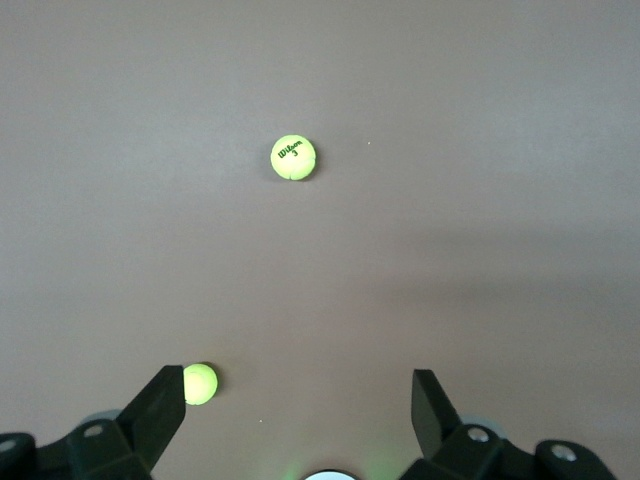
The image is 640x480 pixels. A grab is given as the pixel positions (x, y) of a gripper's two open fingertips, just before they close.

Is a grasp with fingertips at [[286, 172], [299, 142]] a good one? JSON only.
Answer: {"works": false, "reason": "too_narrow"}

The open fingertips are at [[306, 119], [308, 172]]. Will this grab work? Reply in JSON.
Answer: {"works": false, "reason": "finger_hits_object"}

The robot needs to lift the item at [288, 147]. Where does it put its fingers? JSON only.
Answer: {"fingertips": [[279, 182], [309, 134]]}

